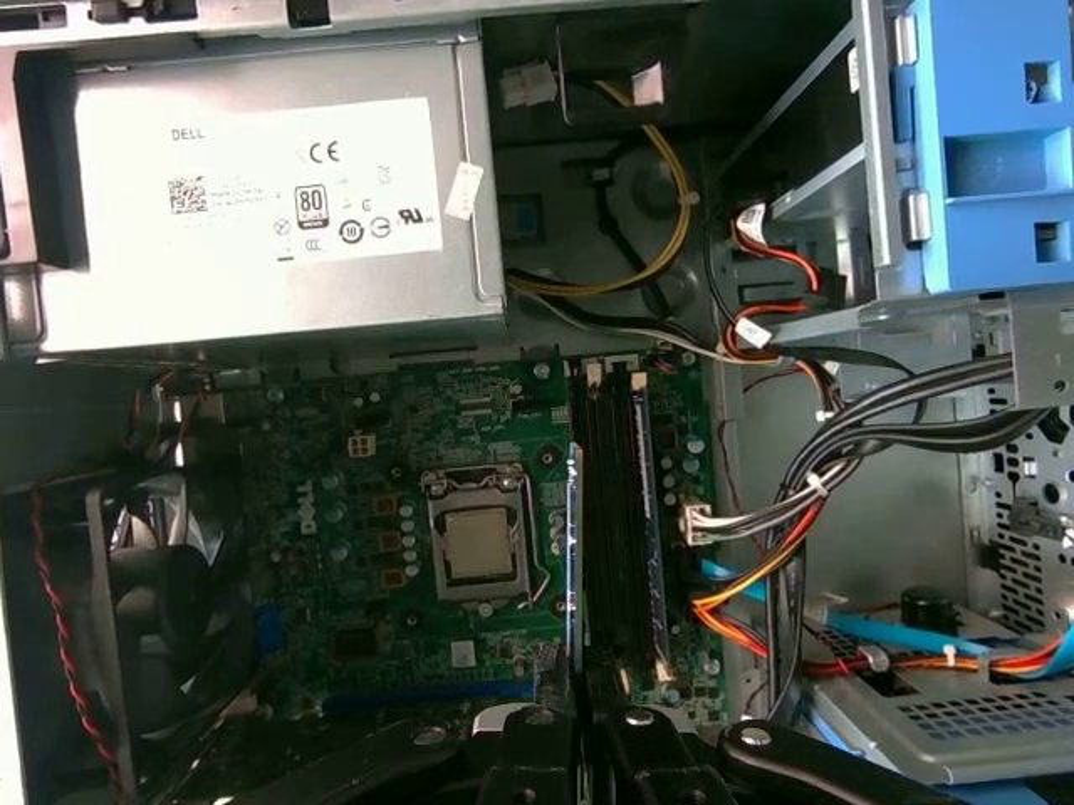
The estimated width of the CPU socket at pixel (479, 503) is 1.9 in.
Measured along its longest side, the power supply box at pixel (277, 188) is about 4.5 in.
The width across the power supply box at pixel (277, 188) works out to 3.2 in.
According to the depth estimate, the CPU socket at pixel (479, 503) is 12.9 in from the camera.
